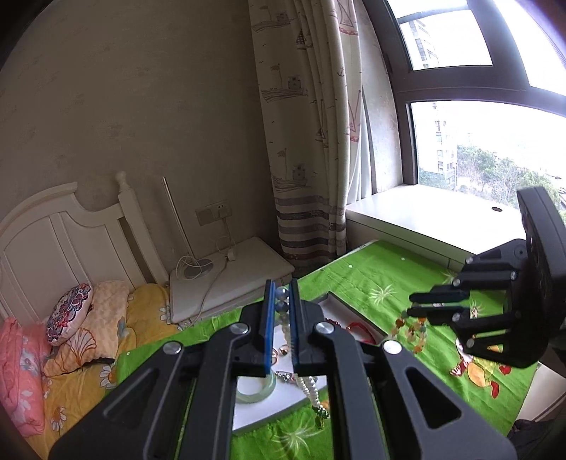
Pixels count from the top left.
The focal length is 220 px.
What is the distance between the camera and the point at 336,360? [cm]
6.4
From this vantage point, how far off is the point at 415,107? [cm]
70.6
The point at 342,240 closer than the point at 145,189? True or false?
true
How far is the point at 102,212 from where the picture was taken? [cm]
74.7
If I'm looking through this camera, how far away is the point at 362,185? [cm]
77.6
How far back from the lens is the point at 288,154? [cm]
81.6
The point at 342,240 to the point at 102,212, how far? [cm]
104.7
